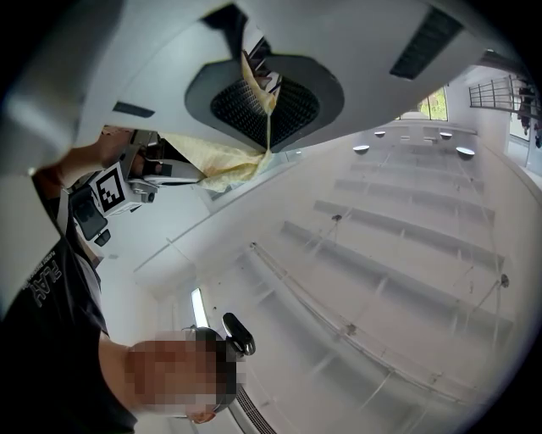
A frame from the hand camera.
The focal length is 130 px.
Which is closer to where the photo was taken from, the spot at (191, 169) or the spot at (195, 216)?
The spot at (191, 169)

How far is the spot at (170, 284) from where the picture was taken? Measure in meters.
2.6 meters

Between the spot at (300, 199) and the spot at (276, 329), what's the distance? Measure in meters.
3.7 meters

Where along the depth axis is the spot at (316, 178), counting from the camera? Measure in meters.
4.5 meters

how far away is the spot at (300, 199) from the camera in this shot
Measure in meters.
4.3 meters

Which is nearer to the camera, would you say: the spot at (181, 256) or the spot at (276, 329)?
The spot at (276, 329)

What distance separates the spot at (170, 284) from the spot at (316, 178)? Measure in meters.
5.7 meters

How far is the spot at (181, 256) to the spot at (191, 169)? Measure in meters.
3.4 meters

